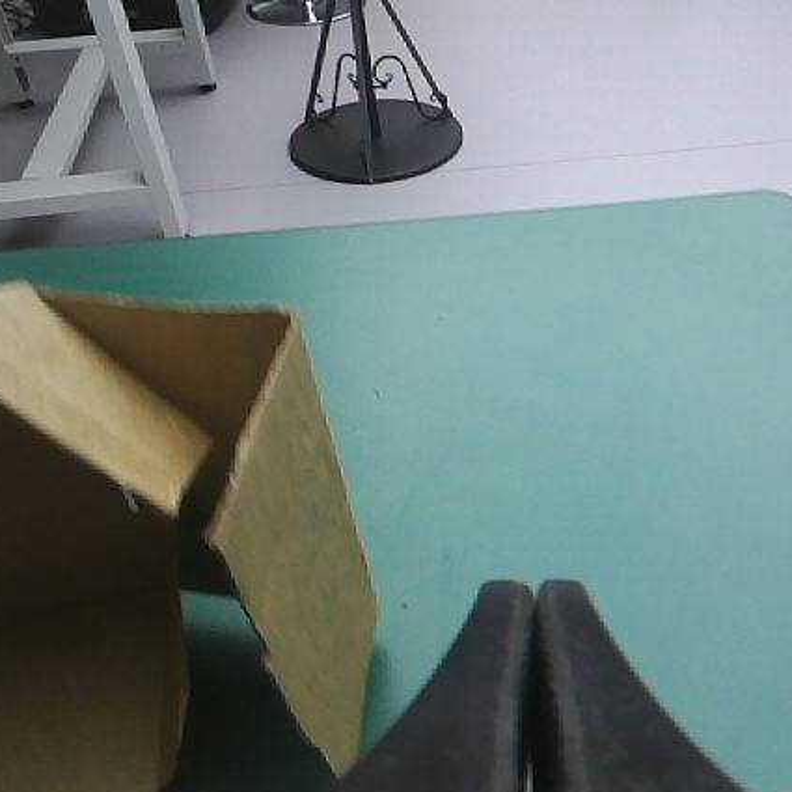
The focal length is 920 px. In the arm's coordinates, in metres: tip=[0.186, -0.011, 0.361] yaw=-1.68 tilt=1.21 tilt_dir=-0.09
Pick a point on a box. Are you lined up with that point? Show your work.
Box: pixel (62, 474)
Spot straight below the gripper: below the picture
Offset right in the picture: about -0.203 m
Offset up in the picture: about 0.200 m
Picture right, in the arm's axes = (cos(yaw), sin(yaw)) = (cos(-1.68), sin(-1.68)) = (-0.109, -0.994)
Picture up, in the arm's axes = (-sin(yaw), cos(yaw)) = (0.994, -0.109)
Move = offset right * picture right + offset up * picture up = -0.203 * (-0.109, -0.994) + 0.200 * (0.994, -0.109) = (0.221, 0.180) m
Goal = tip + move = (0.186, -0.011) + (0.221, 0.180) = (0.407, 0.169) m
Distance to move = sqrt(0.221^2 + 0.180^2) = 0.285 m
Lined up (within 0.02 m)? 0.285 >= 0.02, so no
